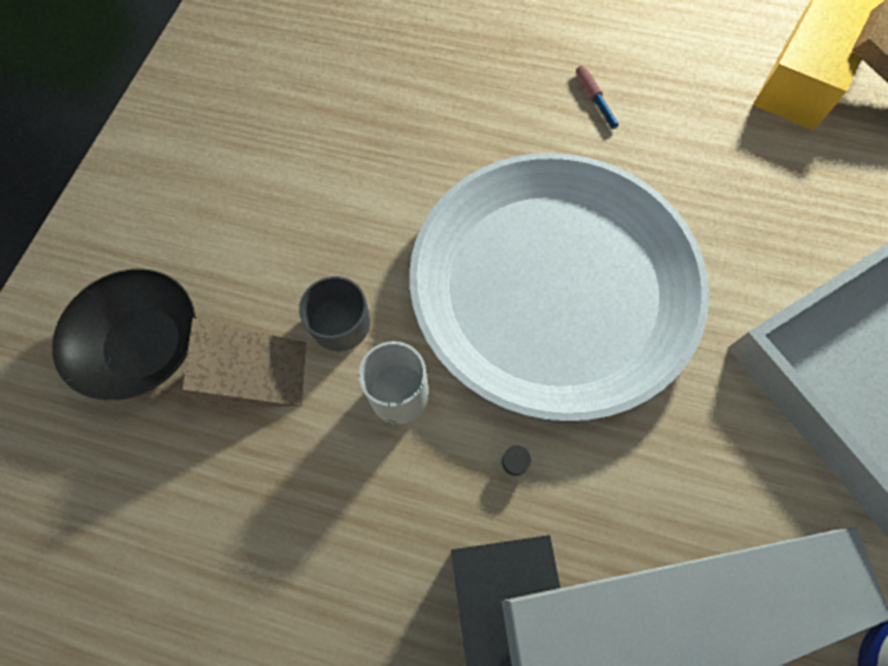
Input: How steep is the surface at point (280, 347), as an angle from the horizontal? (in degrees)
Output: 38°.
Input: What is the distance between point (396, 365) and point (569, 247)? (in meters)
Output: 0.140 m.
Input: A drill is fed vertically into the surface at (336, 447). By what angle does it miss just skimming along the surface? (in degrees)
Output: 90°.
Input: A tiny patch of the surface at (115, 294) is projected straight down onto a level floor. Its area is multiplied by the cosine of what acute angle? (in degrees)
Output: 44°.
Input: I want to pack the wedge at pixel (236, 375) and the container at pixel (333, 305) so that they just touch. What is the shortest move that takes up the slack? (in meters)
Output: 0.005 m.
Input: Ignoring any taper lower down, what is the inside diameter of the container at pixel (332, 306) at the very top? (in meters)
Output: 0.037 m.
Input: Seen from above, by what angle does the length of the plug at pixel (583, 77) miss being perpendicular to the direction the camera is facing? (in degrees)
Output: 69°.
